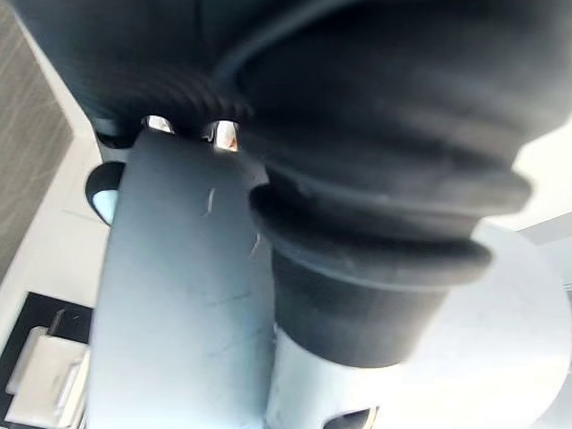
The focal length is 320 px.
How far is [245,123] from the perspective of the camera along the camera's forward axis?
64 millimetres

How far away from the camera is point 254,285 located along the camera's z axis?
82mm

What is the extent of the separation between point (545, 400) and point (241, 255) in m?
0.116

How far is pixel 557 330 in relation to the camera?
107mm

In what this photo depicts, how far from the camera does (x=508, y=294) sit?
0.103m

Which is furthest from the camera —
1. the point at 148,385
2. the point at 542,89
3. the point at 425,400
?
the point at 425,400

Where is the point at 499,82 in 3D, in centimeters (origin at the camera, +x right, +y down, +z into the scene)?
(3.1, -1.9, 4.8)

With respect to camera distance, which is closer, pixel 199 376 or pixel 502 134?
pixel 502 134

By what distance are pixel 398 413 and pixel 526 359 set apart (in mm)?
45

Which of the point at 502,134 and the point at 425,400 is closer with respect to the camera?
the point at 502,134

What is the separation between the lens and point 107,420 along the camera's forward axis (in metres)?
0.072

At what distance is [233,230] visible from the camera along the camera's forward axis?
8.6 centimetres

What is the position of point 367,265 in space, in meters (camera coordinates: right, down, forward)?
(0.014, 0.009, 0.054)

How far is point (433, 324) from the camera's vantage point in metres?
0.092

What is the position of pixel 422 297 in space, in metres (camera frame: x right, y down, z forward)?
(0.026, 0.016, 0.061)

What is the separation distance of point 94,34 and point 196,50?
2.0cm

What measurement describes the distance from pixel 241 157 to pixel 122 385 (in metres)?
0.067

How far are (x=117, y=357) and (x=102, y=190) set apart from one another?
5.6 cm

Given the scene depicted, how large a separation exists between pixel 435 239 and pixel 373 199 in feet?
0.052

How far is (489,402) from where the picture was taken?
0.323 feet

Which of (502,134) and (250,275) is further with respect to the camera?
(250,275)

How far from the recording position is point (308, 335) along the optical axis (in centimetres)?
6.6

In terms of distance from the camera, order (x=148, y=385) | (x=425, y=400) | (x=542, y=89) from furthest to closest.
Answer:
1. (x=425, y=400)
2. (x=148, y=385)
3. (x=542, y=89)
